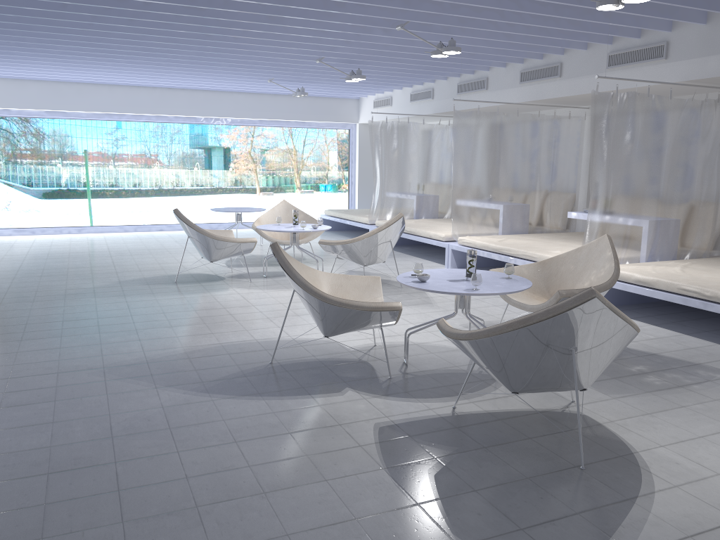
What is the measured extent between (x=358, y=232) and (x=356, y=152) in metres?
1.87

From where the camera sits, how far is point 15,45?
22.6ft

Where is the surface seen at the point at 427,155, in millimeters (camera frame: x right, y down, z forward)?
(1055, -1787, 9694)

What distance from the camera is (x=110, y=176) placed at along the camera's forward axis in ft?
39.6

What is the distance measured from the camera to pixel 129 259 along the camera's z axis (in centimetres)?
789

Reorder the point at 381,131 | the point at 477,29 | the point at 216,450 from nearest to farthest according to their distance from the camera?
the point at 216,450
the point at 477,29
the point at 381,131

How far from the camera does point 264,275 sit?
6807 millimetres

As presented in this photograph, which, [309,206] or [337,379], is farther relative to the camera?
[309,206]

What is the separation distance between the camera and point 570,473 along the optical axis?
254 cm

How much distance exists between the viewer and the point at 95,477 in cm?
245

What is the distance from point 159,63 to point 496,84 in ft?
14.4

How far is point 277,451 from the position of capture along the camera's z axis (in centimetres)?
270

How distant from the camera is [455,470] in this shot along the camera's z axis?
2546mm

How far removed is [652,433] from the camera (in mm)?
2929

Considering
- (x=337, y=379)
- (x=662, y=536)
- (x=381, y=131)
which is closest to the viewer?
(x=662, y=536)

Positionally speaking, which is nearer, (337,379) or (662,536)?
(662,536)

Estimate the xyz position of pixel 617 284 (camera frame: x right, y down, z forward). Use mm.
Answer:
(2112, 118, 5110)

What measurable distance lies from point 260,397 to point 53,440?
99cm

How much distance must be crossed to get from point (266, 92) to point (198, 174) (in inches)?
99.4

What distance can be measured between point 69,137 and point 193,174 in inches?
93.0

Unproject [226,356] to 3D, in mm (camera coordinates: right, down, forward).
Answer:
(-858, 556, 3992)

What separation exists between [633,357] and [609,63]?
3.57m
